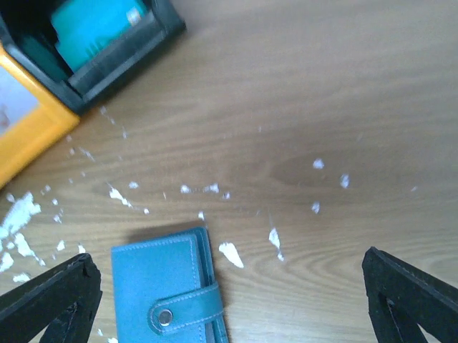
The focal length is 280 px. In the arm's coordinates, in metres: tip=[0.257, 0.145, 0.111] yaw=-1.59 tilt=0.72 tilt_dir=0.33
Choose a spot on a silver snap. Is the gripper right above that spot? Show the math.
Silver snap: pixel (166, 316)
Going straight down, the gripper lands at: (276, 250)
Offset right in the picture ≈ -0.070 m
Offset up in the picture ≈ -0.041 m
Picture right, in the arm's axes = (cos(yaw), sin(yaw)) = (cos(-1.59), sin(-1.59)) = (-0.019, -1.000)
Picture up, in the arm's axes = (-sin(yaw), cos(yaw)) = (1.000, -0.019)
Move = offset right × picture right + offset up × picture up = -0.070 × (-0.019, -1.000) + (-0.041) × (1.000, -0.019) = (-0.040, 0.071) m
Goal = tip + move = (0.257, 0.145) + (-0.040, 0.071) = (0.217, 0.216) m
Distance to move = √((-0.040)² + 0.071²) = 0.081 m
Lined up (within 0.02 m)? 0.081 ≥ 0.02, so no
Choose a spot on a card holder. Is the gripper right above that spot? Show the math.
Card holder: pixel (167, 296)
Going straight down, the gripper lands at: (276, 250)
Offset right in the picture ≈ -0.072 m
Offset up in the picture ≈ -0.030 m
Picture right, in the arm's axes = (cos(yaw), sin(yaw)) = (cos(-1.59), sin(-1.59)) = (-0.019, -1.000)
Picture up, in the arm's axes = (-sin(yaw), cos(yaw)) = (1.000, -0.019)
Move = offset right × picture right + offset up × picture up = -0.072 × (-0.019, -1.000) + (-0.030) × (1.000, -0.019) = (-0.029, 0.073) m
Goal = tip + move = (0.257, 0.145) + (-0.029, 0.073) = (0.228, 0.218) m
Distance to move = √((-0.029)² + 0.073²) = 0.079 m
Lined up (within 0.02 m)? 0.079 ≥ 0.02, so no
